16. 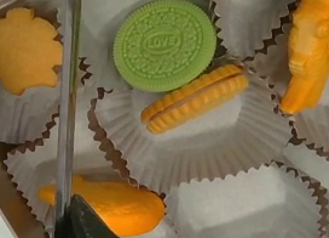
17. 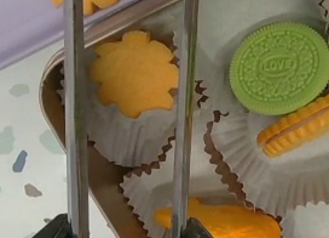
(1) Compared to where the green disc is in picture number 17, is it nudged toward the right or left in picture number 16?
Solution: left
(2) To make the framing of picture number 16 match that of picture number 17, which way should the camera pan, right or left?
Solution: left
